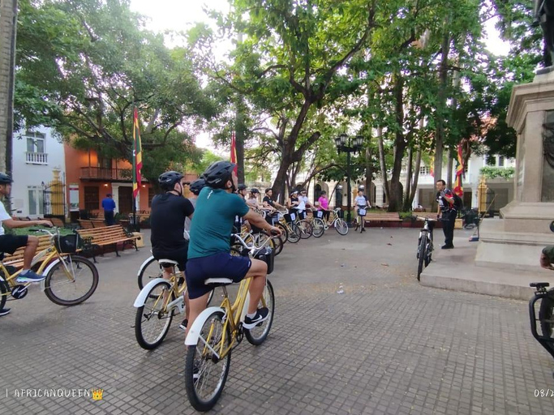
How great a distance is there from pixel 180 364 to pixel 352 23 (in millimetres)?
14115

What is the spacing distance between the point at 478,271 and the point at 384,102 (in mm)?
11940

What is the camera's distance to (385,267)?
7745 mm

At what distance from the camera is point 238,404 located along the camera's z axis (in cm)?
277

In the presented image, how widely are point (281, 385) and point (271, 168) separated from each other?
3175 centimetres

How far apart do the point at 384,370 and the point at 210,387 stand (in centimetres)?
157

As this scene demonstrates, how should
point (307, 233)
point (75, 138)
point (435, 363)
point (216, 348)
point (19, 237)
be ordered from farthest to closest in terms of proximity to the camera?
point (75, 138) > point (307, 233) > point (19, 237) > point (435, 363) > point (216, 348)

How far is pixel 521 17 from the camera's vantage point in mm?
15241

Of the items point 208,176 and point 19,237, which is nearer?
point 208,176

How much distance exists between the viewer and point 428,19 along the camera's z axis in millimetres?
13127

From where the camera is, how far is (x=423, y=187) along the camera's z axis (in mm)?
44359

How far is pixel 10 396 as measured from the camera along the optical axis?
2882 millimetres

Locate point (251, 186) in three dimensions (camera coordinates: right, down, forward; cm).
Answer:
(-395, -327, 5370)

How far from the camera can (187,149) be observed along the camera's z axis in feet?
74.0

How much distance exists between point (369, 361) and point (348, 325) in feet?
3.08

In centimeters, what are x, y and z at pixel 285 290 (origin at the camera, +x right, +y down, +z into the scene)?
(14, 140, 594)

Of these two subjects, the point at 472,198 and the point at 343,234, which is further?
the point at 472,198

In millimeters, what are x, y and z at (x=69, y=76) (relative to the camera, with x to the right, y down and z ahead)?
(-8175, -5157, 13873)

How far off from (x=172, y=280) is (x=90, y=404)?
1472 mm

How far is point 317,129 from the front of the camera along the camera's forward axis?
19842mm

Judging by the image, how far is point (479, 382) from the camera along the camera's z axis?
3.04 metres

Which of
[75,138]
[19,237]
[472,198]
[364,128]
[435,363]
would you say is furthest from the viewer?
[472,198]

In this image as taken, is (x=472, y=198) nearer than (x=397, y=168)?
No
